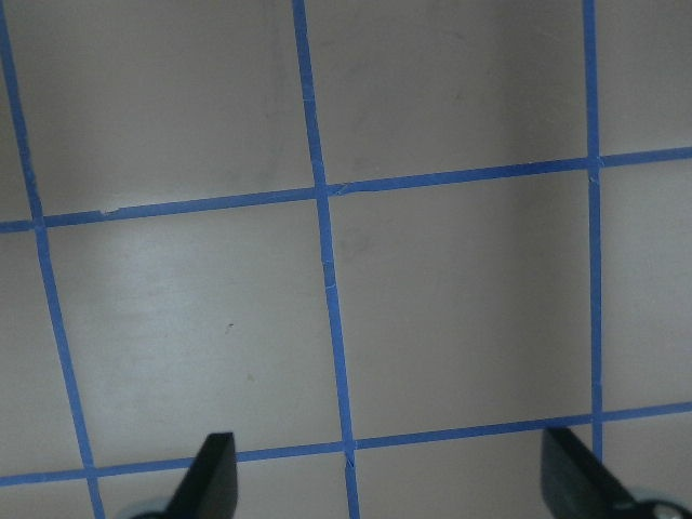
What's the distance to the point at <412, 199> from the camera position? 44.2 cm
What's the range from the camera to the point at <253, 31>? 41.5 cm
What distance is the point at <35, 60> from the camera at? 41.4 cm
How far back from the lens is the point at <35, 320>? 45.1 cm
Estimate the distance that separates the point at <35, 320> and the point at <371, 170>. 33.0 cm
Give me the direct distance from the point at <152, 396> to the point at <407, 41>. 38.8 cm
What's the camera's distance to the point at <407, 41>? 41.9 cm
